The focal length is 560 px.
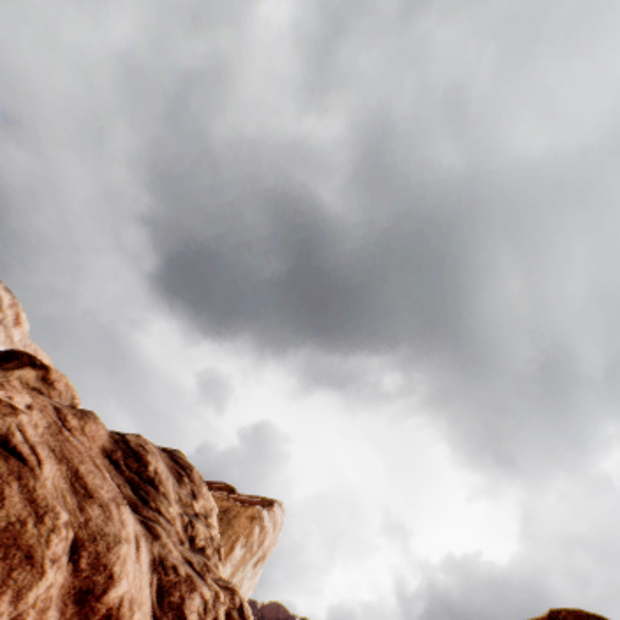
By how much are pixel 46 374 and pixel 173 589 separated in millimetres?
9724

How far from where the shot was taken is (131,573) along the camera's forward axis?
46.1 feet

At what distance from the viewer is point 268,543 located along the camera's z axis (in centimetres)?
3624

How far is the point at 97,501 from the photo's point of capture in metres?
14.5

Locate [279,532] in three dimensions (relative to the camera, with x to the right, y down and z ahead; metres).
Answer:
(-2.07, 15.69, 37.25)

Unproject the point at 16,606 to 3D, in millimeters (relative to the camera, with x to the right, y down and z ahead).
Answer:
(-5668, 5844, 10623)

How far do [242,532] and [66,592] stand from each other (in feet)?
76.2

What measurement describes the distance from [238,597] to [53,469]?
316 inches

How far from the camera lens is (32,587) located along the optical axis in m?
11.1

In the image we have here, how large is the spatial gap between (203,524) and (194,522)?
1.97 ft

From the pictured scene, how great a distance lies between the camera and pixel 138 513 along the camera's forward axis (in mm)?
17426

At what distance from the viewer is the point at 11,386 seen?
50.3 ft

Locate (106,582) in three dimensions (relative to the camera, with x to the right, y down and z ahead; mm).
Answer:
(-4846, 6614, 13022)

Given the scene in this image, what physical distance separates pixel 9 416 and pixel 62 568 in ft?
12.6

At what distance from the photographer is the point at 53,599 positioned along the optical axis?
11.5m

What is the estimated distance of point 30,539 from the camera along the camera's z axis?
1164 cm

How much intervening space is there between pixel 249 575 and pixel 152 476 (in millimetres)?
21039

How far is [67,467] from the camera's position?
1443cm
